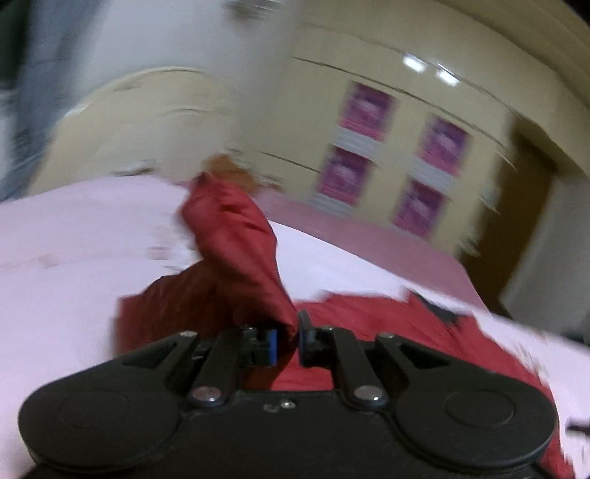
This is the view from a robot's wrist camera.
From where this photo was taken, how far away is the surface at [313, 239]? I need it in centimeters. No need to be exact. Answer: 59 cm
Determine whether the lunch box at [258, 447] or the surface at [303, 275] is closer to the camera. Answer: I don't see the lunch box anywhere in the frame.
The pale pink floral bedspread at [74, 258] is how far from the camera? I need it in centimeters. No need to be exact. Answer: 28 cm
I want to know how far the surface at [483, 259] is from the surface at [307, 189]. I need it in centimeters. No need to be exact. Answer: 217 cm
